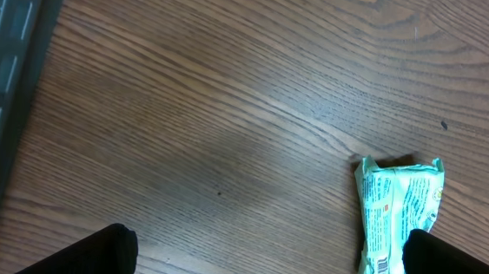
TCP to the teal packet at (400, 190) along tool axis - 0.126 m
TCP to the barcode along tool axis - 0.107 m
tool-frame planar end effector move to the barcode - 0.104 m to the right; 0.135 m down
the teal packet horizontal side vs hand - Right
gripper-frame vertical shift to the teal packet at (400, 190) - 0.069 m down
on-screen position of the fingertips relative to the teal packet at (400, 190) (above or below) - Below
